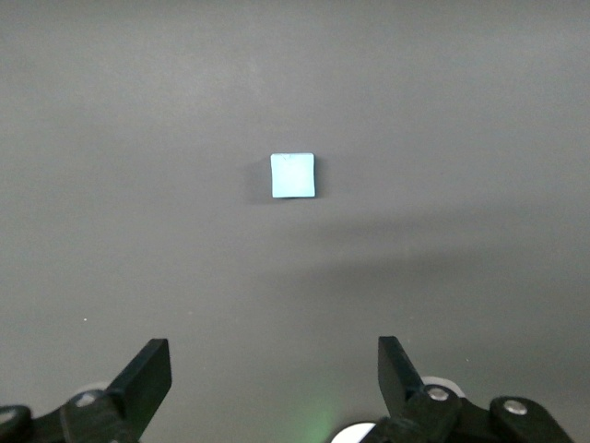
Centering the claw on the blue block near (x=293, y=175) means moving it 4mm to the right and 102mm up.
